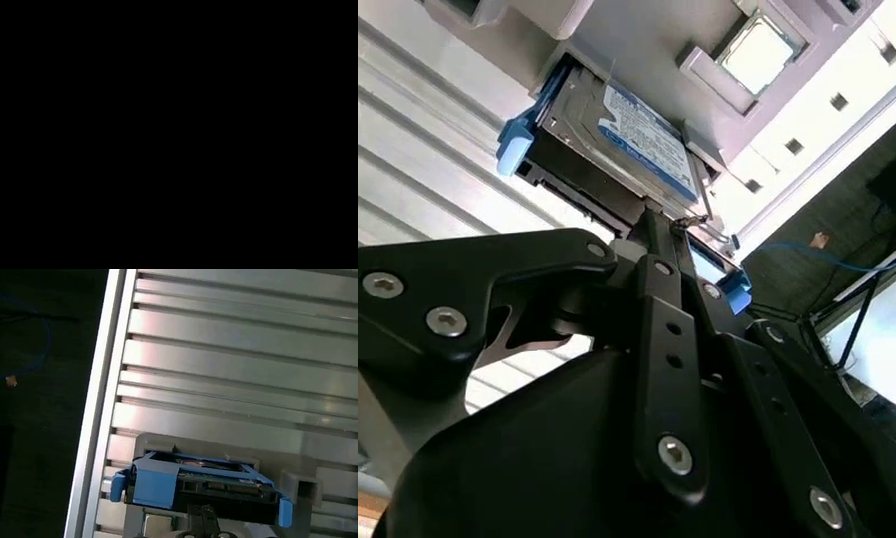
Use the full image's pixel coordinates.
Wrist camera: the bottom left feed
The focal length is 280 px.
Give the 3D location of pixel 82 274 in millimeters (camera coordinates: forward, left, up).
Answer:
(1191, 414, 555)

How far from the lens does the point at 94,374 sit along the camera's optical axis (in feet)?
1.13

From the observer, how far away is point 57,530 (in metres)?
1.12

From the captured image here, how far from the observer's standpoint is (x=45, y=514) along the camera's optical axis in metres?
1.13

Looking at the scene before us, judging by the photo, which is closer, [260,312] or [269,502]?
[269,502]

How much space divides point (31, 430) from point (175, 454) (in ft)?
3.45

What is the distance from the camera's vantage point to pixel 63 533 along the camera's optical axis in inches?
43.94

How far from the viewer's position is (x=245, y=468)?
26.4 cm

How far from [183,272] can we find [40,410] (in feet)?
3.35

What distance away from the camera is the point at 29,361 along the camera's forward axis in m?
1.18

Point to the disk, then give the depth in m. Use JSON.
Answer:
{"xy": [199, 485], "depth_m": 0.181}

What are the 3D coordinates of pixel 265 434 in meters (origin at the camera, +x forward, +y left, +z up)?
(0.331, -0.106, -0.037)

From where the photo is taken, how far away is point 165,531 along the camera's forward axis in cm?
30.9

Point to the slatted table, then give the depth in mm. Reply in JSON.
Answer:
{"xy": [254, 339], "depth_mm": 338}

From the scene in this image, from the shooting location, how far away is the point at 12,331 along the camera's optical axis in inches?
46.86

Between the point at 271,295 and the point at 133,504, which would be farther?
the point at 271,295

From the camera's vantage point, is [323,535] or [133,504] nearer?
[133,504]

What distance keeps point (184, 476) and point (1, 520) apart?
4.179ft

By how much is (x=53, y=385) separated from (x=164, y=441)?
0.98 metres
